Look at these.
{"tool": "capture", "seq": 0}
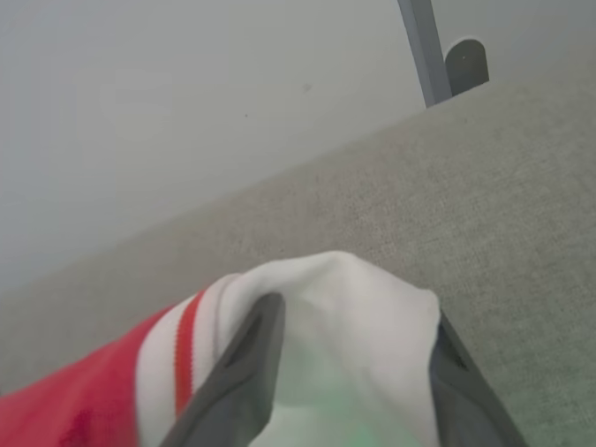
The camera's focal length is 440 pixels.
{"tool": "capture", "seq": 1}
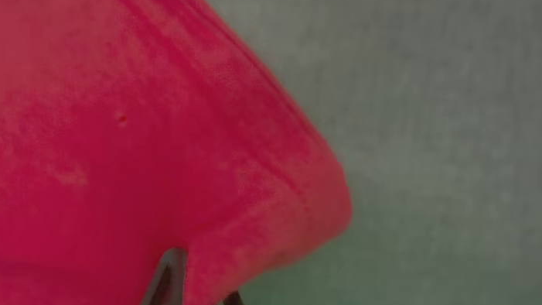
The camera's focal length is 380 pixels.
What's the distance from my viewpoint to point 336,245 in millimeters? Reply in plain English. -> The camera is 132 millimetres from point 336,245.
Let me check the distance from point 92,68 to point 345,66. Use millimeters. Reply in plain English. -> My estimate is 90 millimetres.
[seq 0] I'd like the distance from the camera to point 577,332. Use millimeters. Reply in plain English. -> I'd say 152 millimetres.
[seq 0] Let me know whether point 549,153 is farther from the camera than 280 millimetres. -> no
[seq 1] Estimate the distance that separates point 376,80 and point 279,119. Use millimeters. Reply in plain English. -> Around 37 millimetres.
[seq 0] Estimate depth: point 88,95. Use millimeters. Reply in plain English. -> That's 386 millimetres.
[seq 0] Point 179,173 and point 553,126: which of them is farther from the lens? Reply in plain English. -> Point 179,173 is further away.
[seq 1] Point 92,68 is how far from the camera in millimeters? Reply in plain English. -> Looks like 132 millimetres.
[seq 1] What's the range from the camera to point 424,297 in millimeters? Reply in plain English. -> Maybe 132 millimetres.
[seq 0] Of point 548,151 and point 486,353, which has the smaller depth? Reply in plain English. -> The nearer one is point 486,353.
